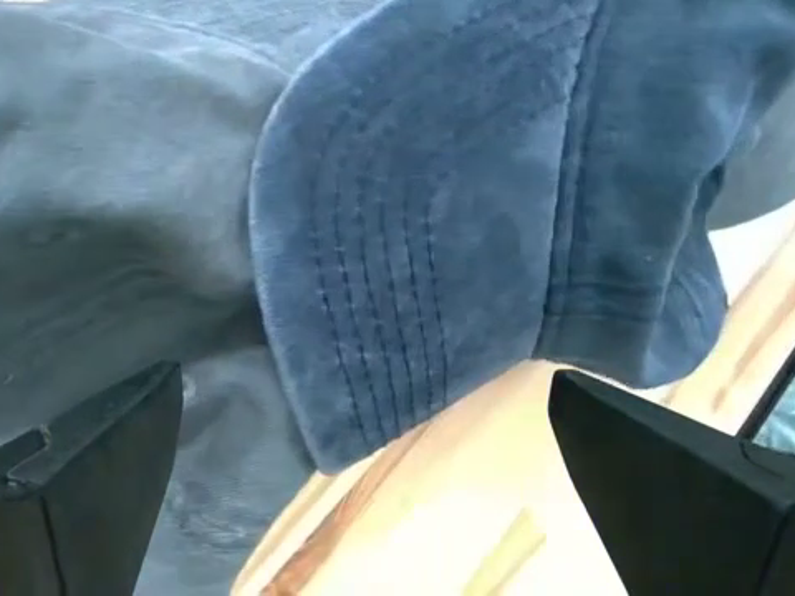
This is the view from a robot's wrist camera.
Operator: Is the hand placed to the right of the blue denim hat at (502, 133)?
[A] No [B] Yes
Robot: A
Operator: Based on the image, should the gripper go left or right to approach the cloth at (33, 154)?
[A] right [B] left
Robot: B
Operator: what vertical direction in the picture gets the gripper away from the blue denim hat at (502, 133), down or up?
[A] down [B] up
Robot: A
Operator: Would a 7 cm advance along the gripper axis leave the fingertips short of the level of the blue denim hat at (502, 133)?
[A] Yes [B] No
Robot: B
